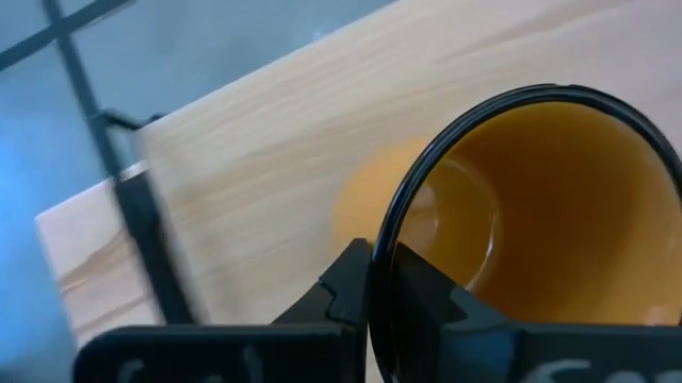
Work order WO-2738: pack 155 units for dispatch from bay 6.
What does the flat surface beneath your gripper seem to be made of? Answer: Light-coloured wood
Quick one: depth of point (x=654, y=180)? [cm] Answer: 10.9
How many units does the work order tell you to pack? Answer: 155 units
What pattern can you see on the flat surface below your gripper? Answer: It has a streaky wood grain pattern.
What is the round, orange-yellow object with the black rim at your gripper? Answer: Cup
